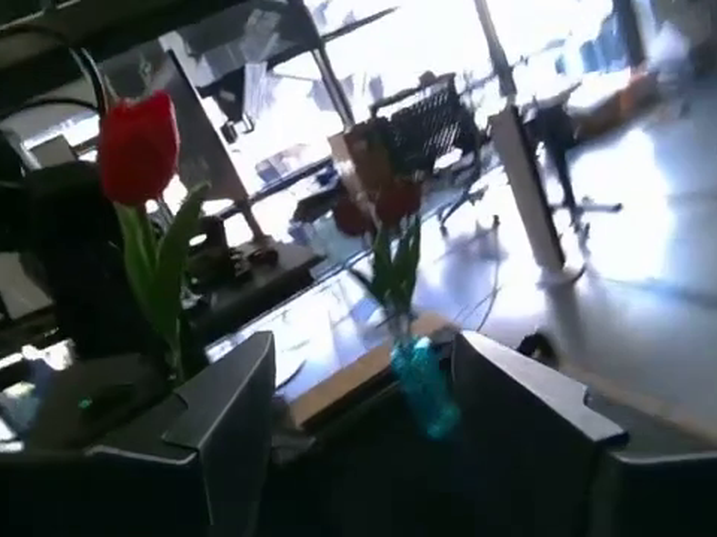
Question: What's the z-distance of point [215, 510] from the camera? Use a full sentence.
Answer: Point [215, 510] lies at roughly 0.06 m from the camera.

Question: Please identify which of point [580, 129] and point [290, 211] is nearest the camera. Use a full sentence.
Answer: From the camera's viewpoint, the closer of point [580, 129] and point [290, 211] is point [290, 211].

Question: distance from camera to point [574, 327]? Use a full sentence.
Answer: Measured from the camera, point [574, 327] is 2.19 m away.

Question: For this image, is point [357, 127] less than 1 m away from the camera?
Answer: No.

Question: Point [680, 142] — depth? Use a full sentence.
Answer: Along the camera's viewing axis, point [680, 142] is 3.55 m out.

